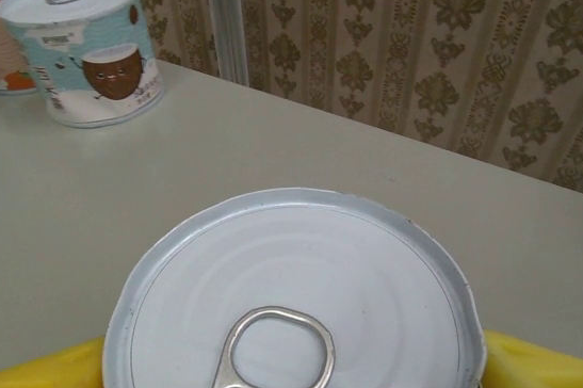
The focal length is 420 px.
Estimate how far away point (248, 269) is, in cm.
9.2
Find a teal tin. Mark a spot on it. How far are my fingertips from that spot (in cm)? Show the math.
Where the fingertips would meet: pixel (295, 354), depth: about 9.4 cm
Teal tin: pixel (78, 28), depth: about 20.9 cm
Forward = object depth - fingertip depth = 20.9 - 9.4 = 11.5 cm
Right of the fingertips: about -10.8 cm
Down from the fingertips: about -12.3 cm
Distance = sqrt(forward^2 + right^2 + down^2) = sqrt(11.5^2 + (-10.8)^2 + (-12.3)^2) = 20.0 cm
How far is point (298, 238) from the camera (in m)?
0.10
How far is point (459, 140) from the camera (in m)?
0.65
